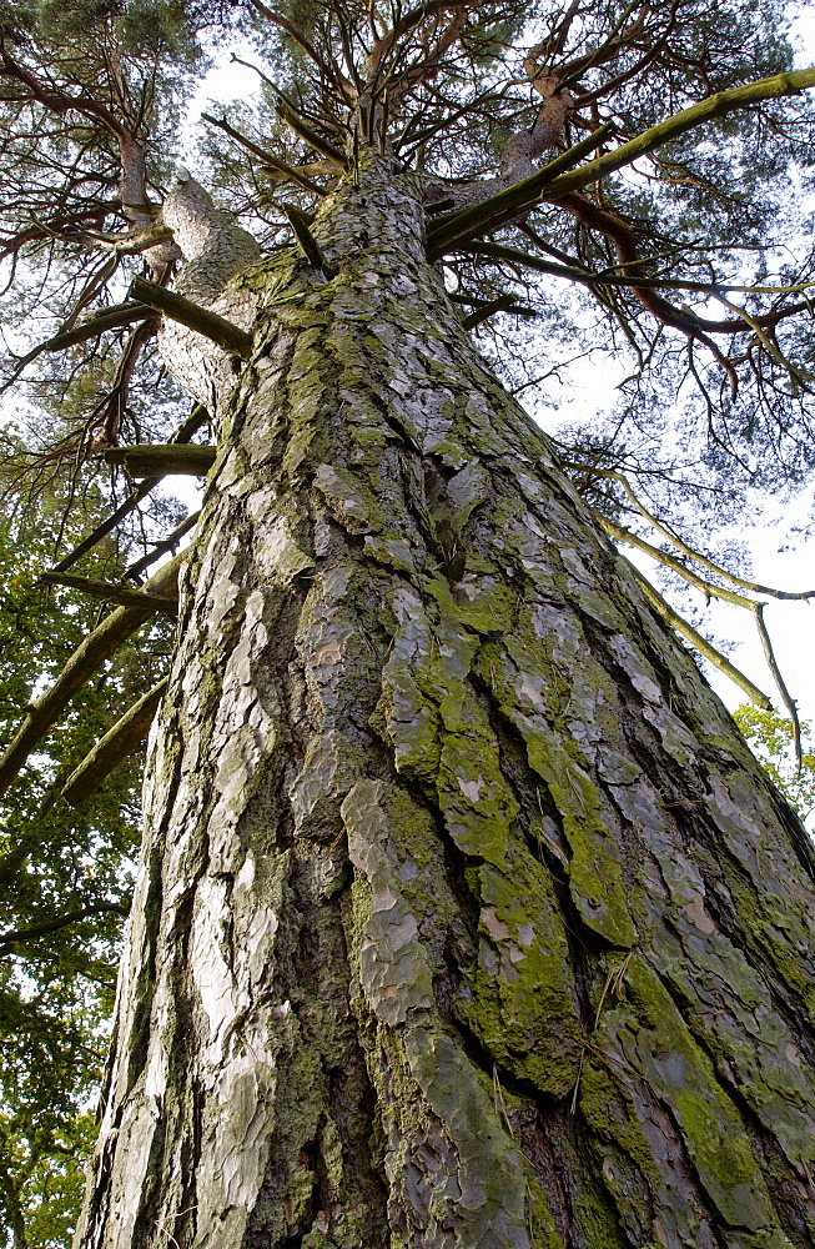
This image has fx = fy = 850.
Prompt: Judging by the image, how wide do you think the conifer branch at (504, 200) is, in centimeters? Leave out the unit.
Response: 7.4

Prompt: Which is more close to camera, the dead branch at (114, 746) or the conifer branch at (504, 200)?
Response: dead branch

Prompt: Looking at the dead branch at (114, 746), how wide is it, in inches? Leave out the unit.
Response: 2.4

